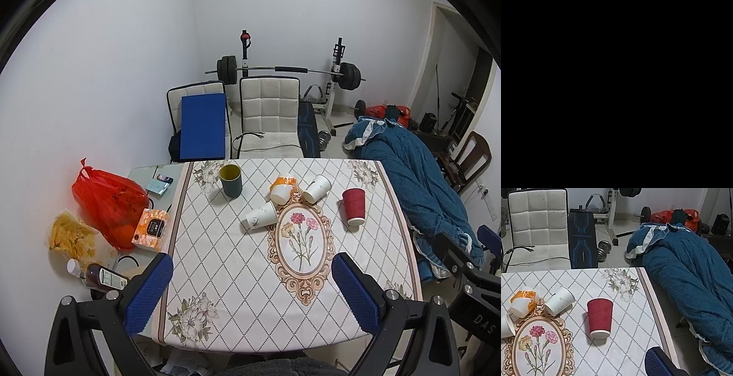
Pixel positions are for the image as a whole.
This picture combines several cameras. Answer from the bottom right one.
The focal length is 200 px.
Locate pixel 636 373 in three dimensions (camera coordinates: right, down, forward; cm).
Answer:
(7.4, 27.6, 55.8)

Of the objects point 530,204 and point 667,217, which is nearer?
point 530,204

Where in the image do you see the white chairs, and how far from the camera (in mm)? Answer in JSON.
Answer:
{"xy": [537, 219], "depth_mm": 1219}

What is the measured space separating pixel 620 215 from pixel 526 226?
64.78 inches

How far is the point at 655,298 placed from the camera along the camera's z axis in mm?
782

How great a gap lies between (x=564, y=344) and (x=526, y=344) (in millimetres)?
117

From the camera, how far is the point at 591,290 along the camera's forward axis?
744mm

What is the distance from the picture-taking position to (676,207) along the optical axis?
8.851 feet

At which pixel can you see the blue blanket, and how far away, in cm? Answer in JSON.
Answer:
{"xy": [708, 292], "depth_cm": 137.6}

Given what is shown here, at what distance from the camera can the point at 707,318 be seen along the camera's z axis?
1.210 meters

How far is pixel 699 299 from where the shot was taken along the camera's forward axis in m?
1.317

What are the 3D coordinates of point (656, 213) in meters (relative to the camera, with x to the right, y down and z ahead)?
(0.571, -0.903, 2.498)

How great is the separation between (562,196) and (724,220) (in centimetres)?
282.9

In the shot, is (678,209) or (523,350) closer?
(523,350)

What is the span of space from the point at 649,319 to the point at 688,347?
0.990 m

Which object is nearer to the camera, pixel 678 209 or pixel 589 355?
pixel 589 355

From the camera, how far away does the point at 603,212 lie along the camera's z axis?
2.396 metres

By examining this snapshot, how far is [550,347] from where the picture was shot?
0.552 metres

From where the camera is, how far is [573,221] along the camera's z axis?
2044 millimetres
